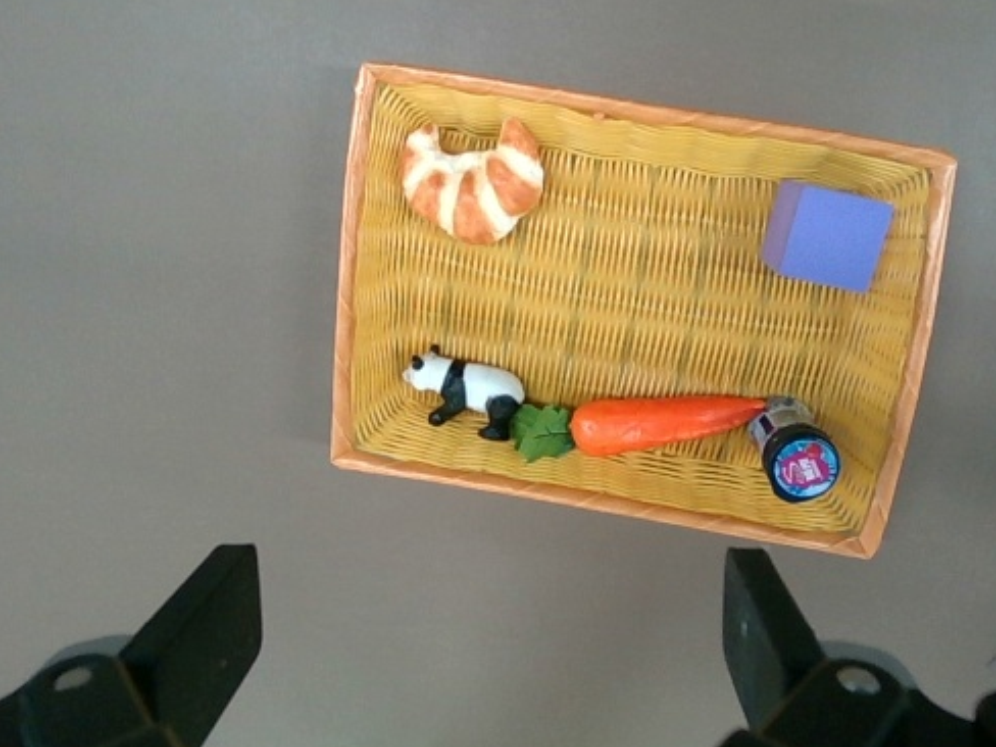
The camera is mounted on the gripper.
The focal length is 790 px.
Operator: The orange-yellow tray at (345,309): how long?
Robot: around 401 mm
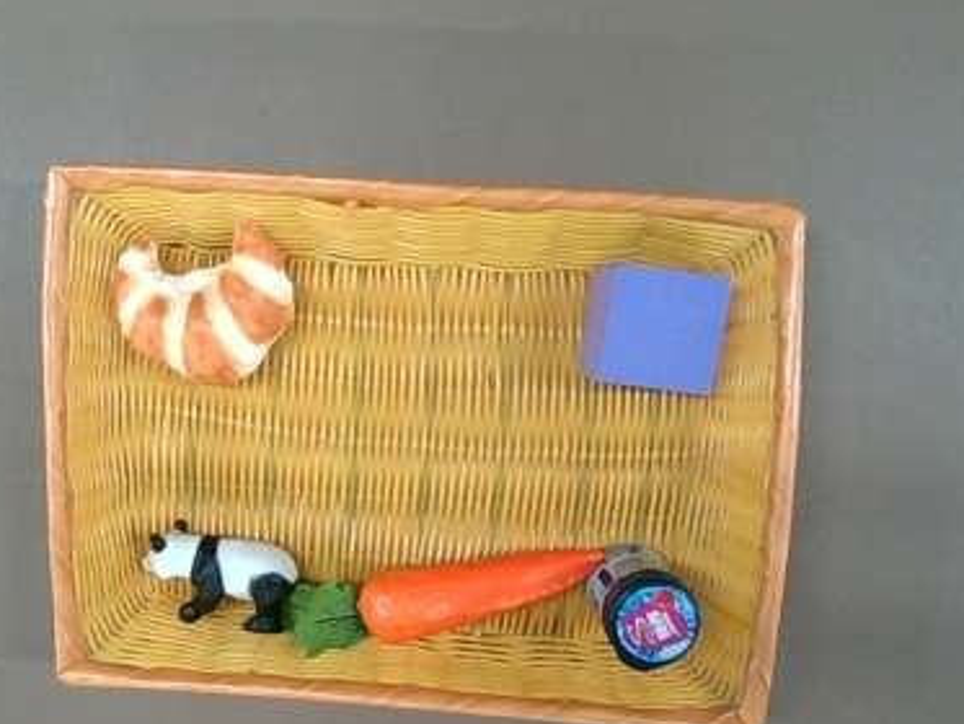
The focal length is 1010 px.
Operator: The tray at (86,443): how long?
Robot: around 398 mm
